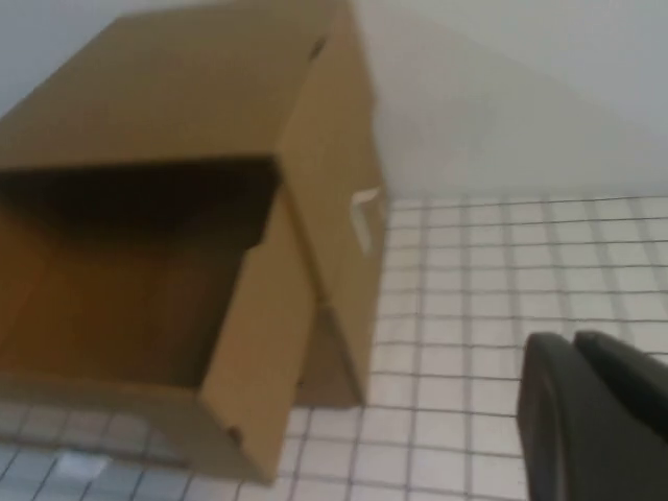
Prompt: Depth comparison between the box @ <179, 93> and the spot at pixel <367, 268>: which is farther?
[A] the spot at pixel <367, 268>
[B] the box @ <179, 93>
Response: A

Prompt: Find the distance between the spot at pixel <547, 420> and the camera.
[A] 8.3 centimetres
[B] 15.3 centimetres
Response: A

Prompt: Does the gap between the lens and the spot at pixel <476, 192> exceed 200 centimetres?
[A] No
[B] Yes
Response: A

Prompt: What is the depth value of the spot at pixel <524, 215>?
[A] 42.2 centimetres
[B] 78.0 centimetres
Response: B

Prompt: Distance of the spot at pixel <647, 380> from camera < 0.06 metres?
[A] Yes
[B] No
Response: B

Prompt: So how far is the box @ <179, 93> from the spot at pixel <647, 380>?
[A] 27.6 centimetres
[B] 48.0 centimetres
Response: B

